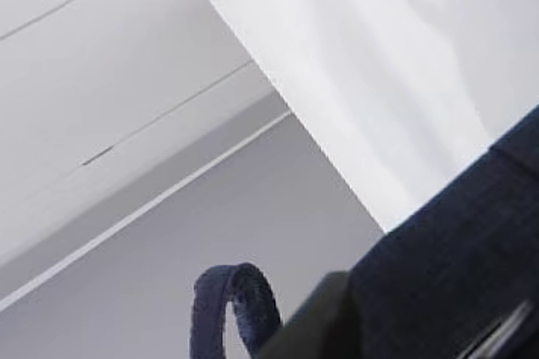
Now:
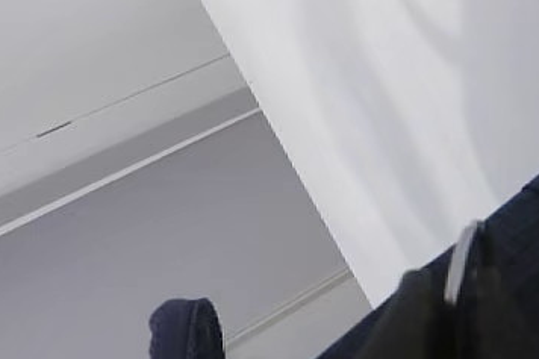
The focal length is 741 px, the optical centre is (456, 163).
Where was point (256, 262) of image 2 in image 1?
[313, 257]
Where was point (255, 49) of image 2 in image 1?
[273, 48]
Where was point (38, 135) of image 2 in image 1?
[86, 164]
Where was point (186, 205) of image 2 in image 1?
[238, 210]
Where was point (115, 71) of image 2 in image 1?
[147, 92]
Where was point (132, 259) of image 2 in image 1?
[195, 270]
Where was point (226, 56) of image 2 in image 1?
[251, 60]
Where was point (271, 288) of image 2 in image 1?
hidden
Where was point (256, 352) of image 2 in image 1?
hidden
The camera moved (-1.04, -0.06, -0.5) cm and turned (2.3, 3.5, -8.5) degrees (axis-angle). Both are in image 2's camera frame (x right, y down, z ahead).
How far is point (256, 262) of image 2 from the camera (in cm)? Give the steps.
Same point in image 1: (313, 257)
Lens distortion: small
With the camera's turn undone = (313, 257) rotated by (-2.3, -3.5, 8.5) degrees = (250, 263)
Parallax in x = 250 − 256 = -6 px, too small to triangulate
Depth ≈ 121.7 cm
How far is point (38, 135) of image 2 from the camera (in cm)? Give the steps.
Same point in image 1: (86, 164)
Lens distortion: small
With the camera's turn undone = (86, 164) rotated by (-2.3, -3.5, 8.5) degrees = (30, 134)
Parallax in x = 30 − 38 = -8 px, too small to triangulate
Depth ≈ 99.0 cm
